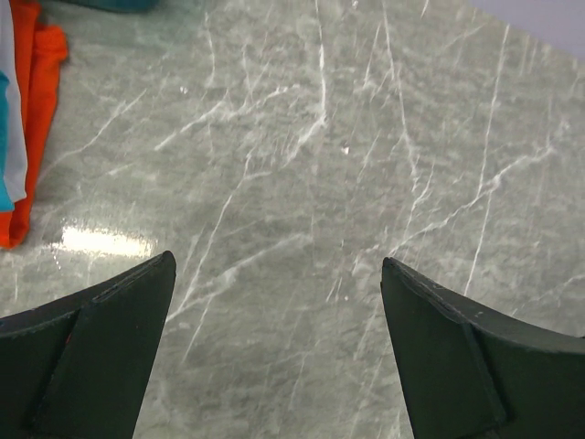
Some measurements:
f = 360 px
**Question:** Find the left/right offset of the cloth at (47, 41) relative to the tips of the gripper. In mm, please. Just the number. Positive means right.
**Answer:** -196

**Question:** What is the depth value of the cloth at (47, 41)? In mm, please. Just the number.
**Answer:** 289

